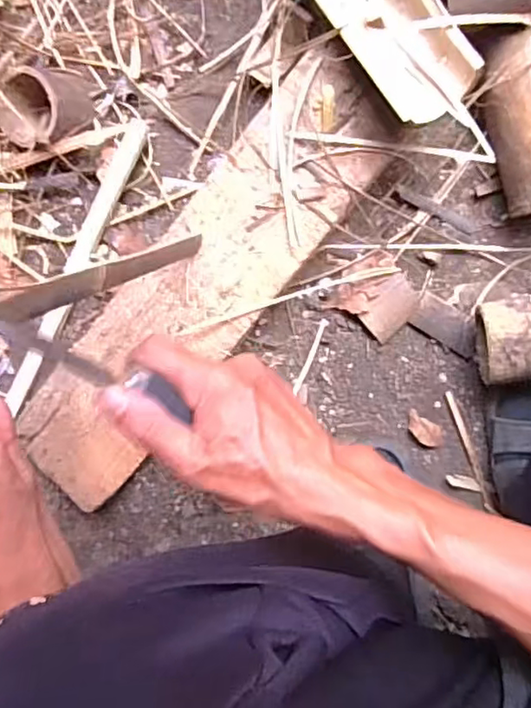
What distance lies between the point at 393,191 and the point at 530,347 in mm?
197

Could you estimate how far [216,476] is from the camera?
31.8cm

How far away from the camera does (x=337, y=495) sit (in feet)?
1.03

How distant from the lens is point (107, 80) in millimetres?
615

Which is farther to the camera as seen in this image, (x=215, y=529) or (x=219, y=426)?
(x=215, y=529)

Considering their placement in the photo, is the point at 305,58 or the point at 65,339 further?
the point at 65,339

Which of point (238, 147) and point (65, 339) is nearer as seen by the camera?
point (238, 147)

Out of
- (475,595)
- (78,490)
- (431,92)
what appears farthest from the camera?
(78,490)

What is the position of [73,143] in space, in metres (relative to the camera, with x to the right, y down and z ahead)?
(-0.185, -0.206, 0.592)

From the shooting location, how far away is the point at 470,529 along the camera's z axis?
0.31 m

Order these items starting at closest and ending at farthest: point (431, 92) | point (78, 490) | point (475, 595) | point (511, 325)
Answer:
point (475, 595), point (431, 92), point (511, 325), point (78, 490)

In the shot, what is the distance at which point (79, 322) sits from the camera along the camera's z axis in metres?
0.64

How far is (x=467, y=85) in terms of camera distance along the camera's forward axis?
0.46m

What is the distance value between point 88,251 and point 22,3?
0.852 ft

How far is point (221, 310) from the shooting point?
576 mm

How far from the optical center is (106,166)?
0.60 metres

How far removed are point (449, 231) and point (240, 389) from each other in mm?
357

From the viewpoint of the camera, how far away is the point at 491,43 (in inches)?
19.47

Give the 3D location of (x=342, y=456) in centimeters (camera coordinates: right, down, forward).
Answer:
(4.4, 5.6, 33.5)

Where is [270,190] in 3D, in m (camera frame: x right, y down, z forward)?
(0.006, -0.151, 0.549)

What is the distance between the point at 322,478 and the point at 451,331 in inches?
12.89

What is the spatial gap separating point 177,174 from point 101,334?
7.04 inches

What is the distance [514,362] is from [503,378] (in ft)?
0.06
